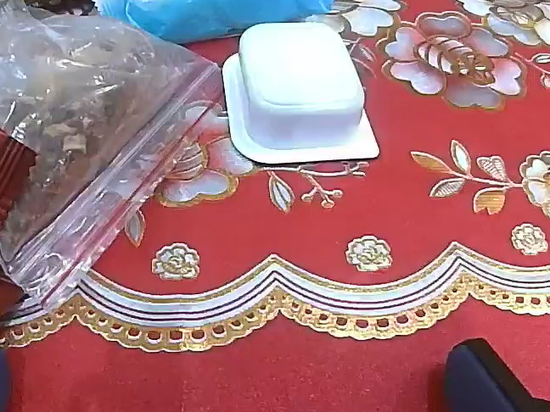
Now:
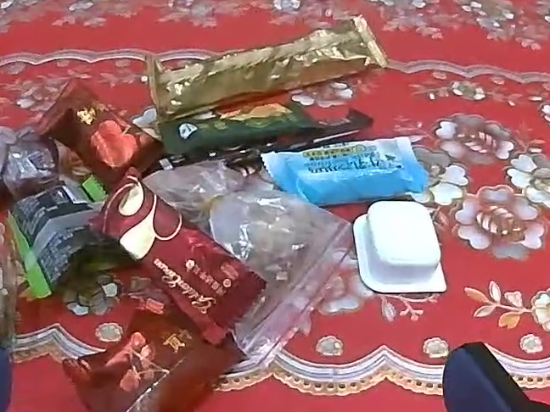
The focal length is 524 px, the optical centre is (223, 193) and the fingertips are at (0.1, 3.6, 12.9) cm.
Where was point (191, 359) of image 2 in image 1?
out of view
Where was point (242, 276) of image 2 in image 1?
out of view
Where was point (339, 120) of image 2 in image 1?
out of view
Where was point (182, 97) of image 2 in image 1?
out of view
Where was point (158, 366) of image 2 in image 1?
out of view
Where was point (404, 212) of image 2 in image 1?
[299, 37]
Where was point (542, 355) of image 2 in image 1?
[549, 258]
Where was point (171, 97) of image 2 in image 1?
out of view
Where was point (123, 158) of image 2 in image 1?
out of view
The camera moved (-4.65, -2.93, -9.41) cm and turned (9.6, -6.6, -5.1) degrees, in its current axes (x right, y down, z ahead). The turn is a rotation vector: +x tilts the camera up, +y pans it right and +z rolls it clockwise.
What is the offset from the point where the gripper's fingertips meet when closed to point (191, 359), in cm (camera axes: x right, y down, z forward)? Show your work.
Same point in image 1: out of view, so can't triangulate
Estimated depth ≈ 19.3 cm
Right of the camera ≈ -1.2 cm
Down from the camera ≈ 6.4 cm
From the fingertips = (right, down, depth) − fingertips = (-1.2, 6.4, 19.3) − (0.1, 3.6, 12.9) = (-1.3, 2.8, 6.4) cm
If I closed now, would that point be between the fingertips? no
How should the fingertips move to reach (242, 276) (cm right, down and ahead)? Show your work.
Same point in image 1: out of view, so can't triangulate
Estimated depth ≈ 21.2 cm
Right of the camera = (x − centre x) × depth ÷ focal length = (242 − 223) × 21.2 ÷ 524 = 0.8 cm
Down from the camera = (y − centre y) × depth ÷ focal length = (276 − 193) × 21.2 ÷ 524 = 3.4 cm
From the fingertips = (right, down, depth) − fingertips = (0.8, 3.4, 21.2) − (0.1, 3.6, 12.9) = (0.7, -0.2, 8.3) cm
If I closed now, would that point be between the fingertips? no
